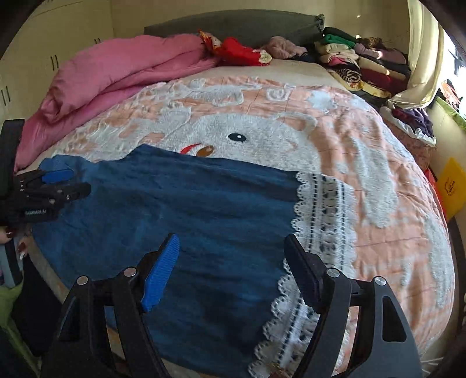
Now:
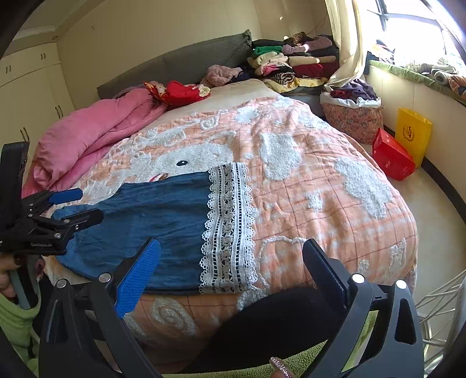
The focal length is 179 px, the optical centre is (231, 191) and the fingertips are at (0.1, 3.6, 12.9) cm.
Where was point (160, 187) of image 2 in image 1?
[203, 174]
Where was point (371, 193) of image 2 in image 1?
[444, 276]
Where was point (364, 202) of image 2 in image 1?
[438, 287]
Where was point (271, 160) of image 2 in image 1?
[369, 187]
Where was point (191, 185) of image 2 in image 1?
[259, 188]
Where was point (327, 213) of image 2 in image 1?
[410, 292]
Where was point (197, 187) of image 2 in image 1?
[270, 198]
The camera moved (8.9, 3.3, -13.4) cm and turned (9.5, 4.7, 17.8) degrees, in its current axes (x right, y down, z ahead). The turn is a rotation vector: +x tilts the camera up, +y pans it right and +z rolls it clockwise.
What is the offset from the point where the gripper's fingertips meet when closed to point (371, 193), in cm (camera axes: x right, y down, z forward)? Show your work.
In image 1: (444, 276)
Lens distortion: too large to triangulate
Depth by eye ≈ 22.5 cm
Right of the camera ≈ 22.7 cm
Down from the camera ≈ 0.3 cm
From the fingertips = (right, down, depth) - fingertips = (22.7, 0.3, 22.5) - (0.1, 3.6, 12.9) = (22.6, -3.3, 9.6) cm
Between the fingers? no
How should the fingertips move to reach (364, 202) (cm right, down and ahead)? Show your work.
In image 1: (438, 287)
Lens distortion: too large to triangulate
Depth by eye ≈ 21.8 cm
Right of the camera ≈ 20.4 cm
Down from the camera ≈ 1.7 cm
From the fingertips = (right, down, depth) - fingertips = (20.4, 1.7, 21.8) - (0.1, 3.6, 12.9) = (20.3, -1.9, 8.9) cm
Between the fingers? no
